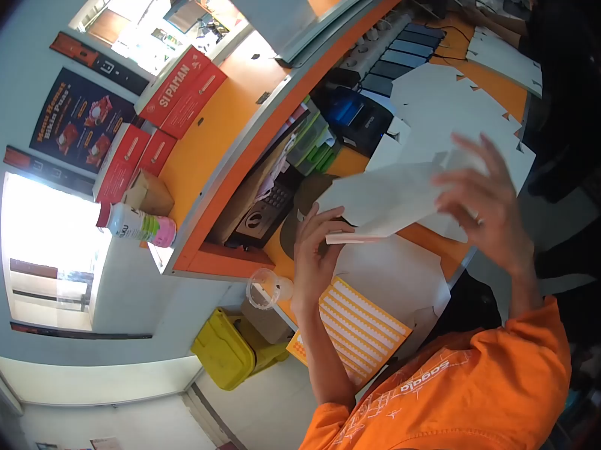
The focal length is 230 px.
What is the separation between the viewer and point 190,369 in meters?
1.64

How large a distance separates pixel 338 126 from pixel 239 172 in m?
0.30

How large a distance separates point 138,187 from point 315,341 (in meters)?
0.37

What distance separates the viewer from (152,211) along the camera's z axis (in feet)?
1.10

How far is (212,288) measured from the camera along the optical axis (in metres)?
1.04

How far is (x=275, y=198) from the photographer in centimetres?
55.2

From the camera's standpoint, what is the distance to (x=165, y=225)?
32.7cm

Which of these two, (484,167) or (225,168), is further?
(225,168)

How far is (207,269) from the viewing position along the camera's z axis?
42.9cm

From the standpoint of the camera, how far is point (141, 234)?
0.29 metres

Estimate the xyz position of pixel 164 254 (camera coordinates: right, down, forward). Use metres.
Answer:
(-0.240, 0.051, 0.353)

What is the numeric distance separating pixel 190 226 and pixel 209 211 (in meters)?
0.04

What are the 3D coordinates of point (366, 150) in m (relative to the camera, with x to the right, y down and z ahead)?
(0.158, -0.180, 0.520)

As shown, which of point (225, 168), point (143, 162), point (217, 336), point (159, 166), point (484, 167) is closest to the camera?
point (484, 167)

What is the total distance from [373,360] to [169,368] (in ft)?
6.88

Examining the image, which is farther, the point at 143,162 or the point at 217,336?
the point at 217,336

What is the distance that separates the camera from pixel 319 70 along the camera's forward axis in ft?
1.08

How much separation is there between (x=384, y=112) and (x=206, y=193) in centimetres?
44.4

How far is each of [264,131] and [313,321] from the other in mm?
296

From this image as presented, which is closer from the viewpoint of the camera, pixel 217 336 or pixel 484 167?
pixel 484 167

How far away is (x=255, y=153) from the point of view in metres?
0.36

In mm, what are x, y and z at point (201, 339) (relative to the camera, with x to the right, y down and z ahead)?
(-566, 657, 1112)

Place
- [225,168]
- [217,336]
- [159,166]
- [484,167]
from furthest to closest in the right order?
[217,336]
[159,166]
[225,168]
[484,167]
